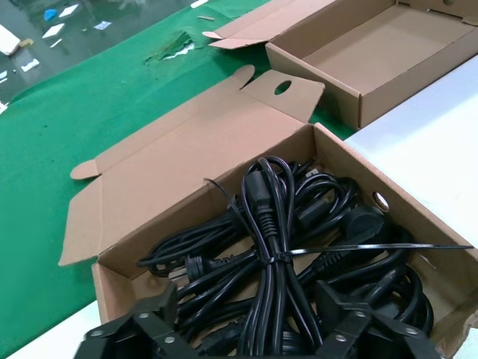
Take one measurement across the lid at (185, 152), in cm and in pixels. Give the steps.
Physical size ≈ 32.5 cm
Opposite edges: (67, 224), (307, 80)
Size in pixels = sqrt((307 - 67)^2 + (224 - 80)^2) = 280 px
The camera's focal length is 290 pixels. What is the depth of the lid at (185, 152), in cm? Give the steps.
Distance = focal length * physical size / size in pixels = 290 * 32.5 / 280 = 33.7 cm
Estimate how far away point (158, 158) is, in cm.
36.2
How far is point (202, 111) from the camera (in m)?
0.416
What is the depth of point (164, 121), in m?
0.440
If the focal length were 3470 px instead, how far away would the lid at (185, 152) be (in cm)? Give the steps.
Distance = focal length * physical size / size in pixels = 3470 * 32.5 / 280 = 402.8 cm
